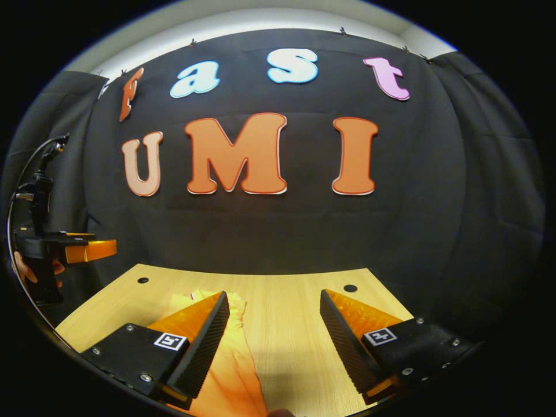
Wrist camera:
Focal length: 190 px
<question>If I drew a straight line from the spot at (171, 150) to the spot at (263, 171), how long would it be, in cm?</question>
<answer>36.4</answer>
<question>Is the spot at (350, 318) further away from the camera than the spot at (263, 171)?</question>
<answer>No.</answer>
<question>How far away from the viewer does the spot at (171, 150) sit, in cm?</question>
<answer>58.1</answer>
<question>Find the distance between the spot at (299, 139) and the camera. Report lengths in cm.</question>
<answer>55.1</answer>
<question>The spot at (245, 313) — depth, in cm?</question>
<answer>44.8</answer>
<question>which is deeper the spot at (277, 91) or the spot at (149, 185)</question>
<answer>spot at (149, 185)</answer>
